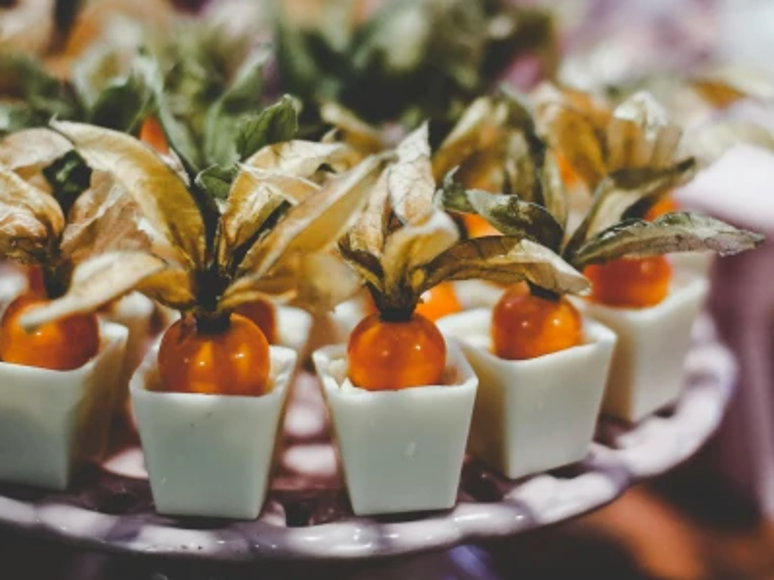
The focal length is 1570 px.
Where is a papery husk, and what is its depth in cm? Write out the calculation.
Pixel: (664, 238)
Edges: (572, 253), (763, 236)
Size in pixels = √((763 − 572)² + (253 − 236)²) = 192 px
Actual size ≈ 3.5 cm
Distance from the camera = focal length × actual size / size in pixels = 1570 × 3.5 / 192 = 28.6 cm
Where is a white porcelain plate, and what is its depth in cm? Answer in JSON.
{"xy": [296, 481], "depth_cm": 30.1}
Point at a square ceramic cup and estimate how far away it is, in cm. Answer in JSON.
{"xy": [35, 409], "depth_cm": 27.8}
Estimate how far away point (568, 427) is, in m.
0.295
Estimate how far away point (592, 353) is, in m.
0.292
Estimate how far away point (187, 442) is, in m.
0.273
